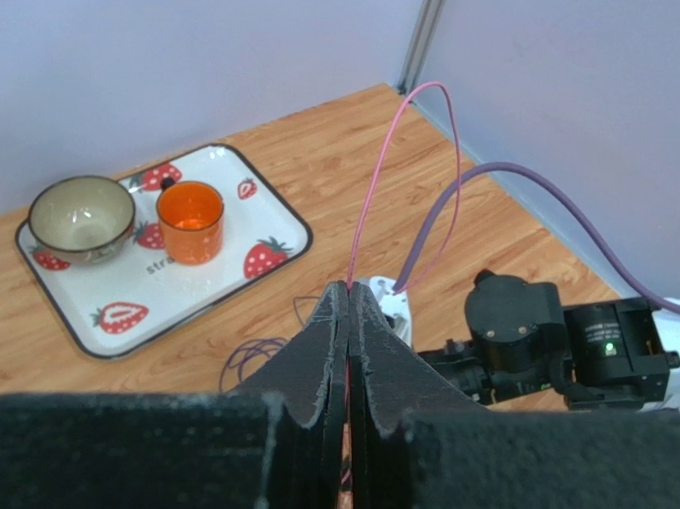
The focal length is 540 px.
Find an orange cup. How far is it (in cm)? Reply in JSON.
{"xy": [190, 207], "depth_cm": 75.1}
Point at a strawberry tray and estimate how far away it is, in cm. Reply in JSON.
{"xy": [128, 298], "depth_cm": 71.4}
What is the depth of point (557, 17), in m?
0.850
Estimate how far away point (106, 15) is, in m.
0.654
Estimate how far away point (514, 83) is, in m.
0.966
